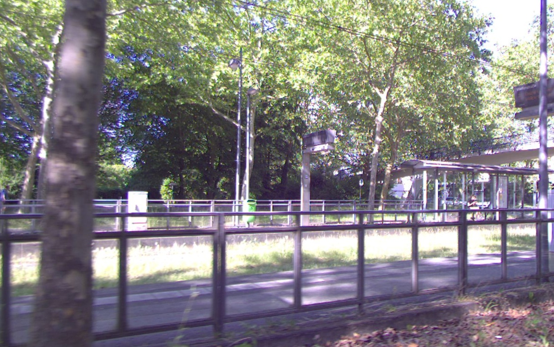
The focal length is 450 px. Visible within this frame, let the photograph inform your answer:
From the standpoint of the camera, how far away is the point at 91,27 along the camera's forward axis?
2712 mm

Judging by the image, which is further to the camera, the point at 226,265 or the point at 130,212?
the point at 226,265

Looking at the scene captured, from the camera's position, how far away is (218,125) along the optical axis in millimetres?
32874

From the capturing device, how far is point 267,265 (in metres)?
8.53

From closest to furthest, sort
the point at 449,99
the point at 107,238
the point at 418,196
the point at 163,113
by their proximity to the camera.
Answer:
the point at 107,238, the point at 418,196, the point at 449,99, the point at 163,113

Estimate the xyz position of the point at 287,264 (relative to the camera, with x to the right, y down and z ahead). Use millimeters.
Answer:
(220, 1674, 8556)

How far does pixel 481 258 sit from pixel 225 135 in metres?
30.5

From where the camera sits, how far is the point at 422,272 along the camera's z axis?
603 centimetres

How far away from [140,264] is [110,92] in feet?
93.1

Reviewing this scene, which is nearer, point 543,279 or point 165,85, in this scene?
point 543,279

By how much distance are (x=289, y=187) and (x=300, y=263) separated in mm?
42289

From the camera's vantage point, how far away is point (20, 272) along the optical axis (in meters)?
7.91

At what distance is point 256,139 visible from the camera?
4187 cm

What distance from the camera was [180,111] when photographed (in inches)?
1311

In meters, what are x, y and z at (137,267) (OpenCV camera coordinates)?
(-2.46, 1.60, 8.19)

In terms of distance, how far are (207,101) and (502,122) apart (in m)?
47.3

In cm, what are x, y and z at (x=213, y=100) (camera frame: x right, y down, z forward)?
(-434, -486, 3204)

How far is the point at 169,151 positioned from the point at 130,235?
32.8 metres

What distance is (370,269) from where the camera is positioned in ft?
20.4

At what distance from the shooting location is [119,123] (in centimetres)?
3207

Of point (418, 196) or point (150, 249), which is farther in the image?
point (418, 196)

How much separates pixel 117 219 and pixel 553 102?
7744 millimetres

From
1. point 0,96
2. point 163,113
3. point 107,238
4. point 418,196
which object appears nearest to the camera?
point 107,238
